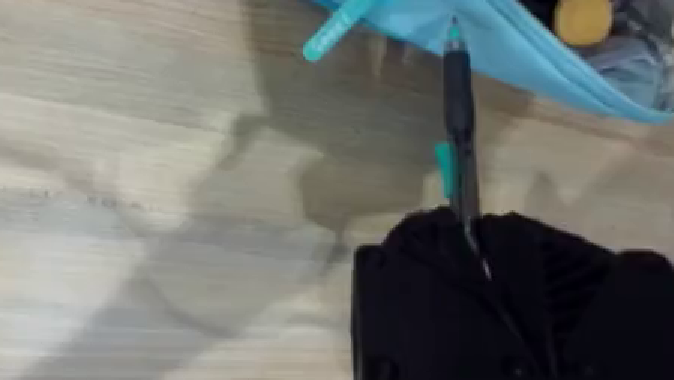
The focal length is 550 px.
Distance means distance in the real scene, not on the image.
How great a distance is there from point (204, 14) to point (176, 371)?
0.21 meters

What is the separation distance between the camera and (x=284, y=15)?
0.27m

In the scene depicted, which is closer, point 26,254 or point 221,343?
point 26,254

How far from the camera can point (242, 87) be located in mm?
280

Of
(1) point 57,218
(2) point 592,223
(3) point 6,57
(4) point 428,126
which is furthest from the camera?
(2) point 592,223

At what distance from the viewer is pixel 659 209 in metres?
0.41

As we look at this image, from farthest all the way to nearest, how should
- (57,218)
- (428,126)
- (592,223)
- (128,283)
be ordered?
(592,223) → (428,126) → (128,283) → (57,218)

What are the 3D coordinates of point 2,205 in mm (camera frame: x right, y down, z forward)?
(-161, 7, 266)

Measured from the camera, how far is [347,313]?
1.163ft

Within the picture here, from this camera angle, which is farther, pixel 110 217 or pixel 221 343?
pixel 221 343

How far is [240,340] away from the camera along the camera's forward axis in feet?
1.10

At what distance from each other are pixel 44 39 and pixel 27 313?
14.2cm

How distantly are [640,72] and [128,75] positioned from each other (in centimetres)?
25.8

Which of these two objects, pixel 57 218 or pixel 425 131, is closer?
pixel 57 218

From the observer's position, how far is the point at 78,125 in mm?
263

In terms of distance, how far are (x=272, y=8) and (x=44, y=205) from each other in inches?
5.84

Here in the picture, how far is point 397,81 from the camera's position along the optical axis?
11.98 inches

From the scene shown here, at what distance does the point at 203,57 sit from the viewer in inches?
10.58

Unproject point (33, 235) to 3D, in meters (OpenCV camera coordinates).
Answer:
(-0.151, 0.022, 0.276)

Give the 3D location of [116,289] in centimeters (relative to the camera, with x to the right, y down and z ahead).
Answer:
(-12.0, 5.4, 30.0)

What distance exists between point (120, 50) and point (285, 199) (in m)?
0.11

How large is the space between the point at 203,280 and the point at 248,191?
5.9cm

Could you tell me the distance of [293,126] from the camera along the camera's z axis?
296 mm
